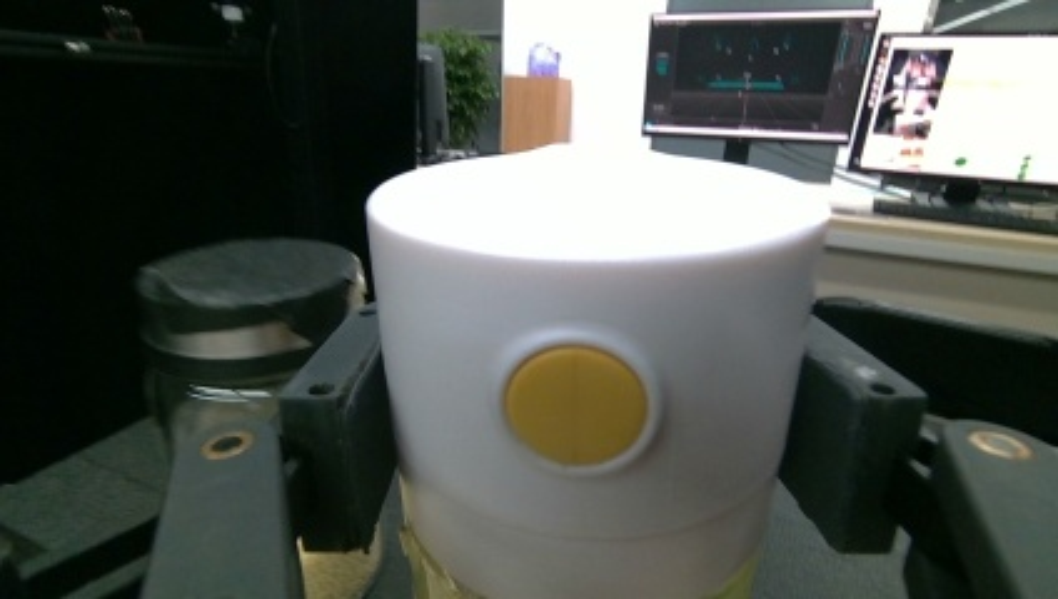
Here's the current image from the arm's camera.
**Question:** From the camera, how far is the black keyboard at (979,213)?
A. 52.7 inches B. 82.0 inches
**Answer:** A

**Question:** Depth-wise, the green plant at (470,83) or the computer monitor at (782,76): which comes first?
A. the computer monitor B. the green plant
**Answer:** A

